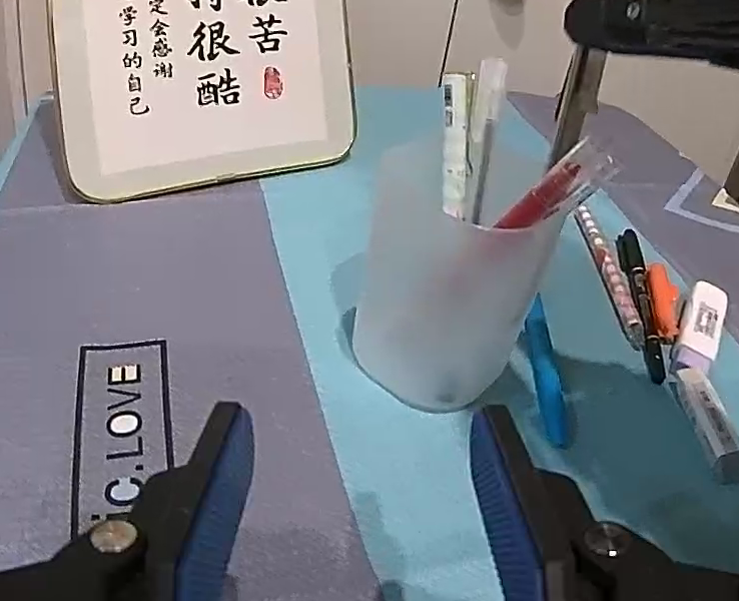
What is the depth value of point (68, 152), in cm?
about 31.3 cm
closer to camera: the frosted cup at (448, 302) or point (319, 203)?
the frosted cup at (448, 302)
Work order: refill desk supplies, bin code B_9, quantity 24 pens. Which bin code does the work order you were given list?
The work order lists bin code B_9.
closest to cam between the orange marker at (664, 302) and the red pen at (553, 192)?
the red pen
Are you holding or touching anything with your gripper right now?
No, my gripper's jaws are open with nothing between them.
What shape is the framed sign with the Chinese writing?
Rectangular with rounded corners
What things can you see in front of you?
I can see a frosted cup with pens in it, more pens and eraser-like blocks beside it, and a framed sign with Chinese writing, all on a grey and teal cloth.
